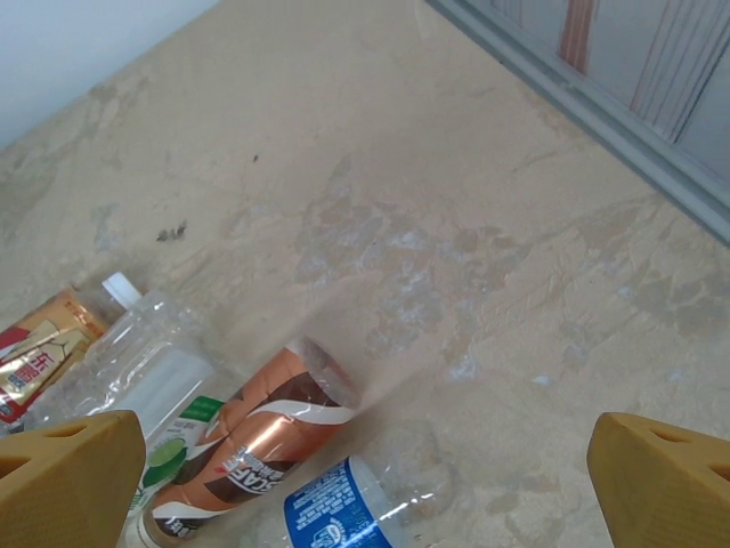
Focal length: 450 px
<question>For a vector drawn from the blue label at [327, 514] to the green-and-white label at [165, 457] in image coordinates, does its horizontal component point right or left?</question>
<answer>left</answer>
<question>If the camera image were flipped horizontally, on which side of the blue label at [327, 514] would the green-and-white label at [165, 457] appear, right or left?</question>
<answer>right</answer>
